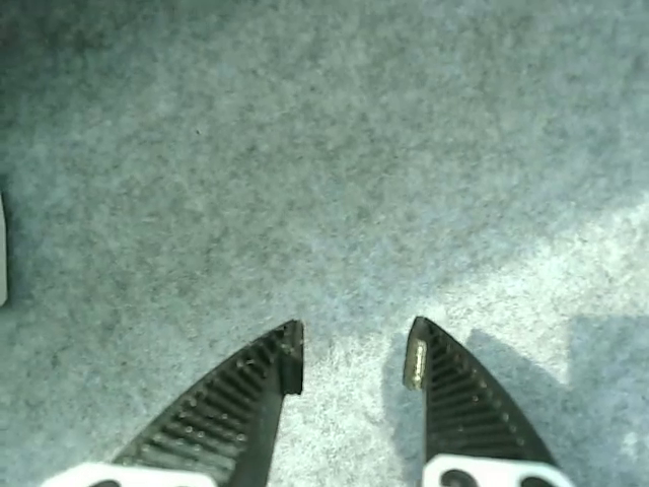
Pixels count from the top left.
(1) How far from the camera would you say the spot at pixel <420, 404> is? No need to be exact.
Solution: 7 inches
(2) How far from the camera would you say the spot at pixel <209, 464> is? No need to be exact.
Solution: 3 inches
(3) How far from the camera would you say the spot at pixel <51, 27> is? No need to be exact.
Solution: 7 inches
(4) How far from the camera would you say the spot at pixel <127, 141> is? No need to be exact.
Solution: 7 inches
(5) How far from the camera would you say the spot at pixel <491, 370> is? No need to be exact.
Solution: 7 inches
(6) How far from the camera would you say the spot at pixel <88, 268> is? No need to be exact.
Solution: 7 inches
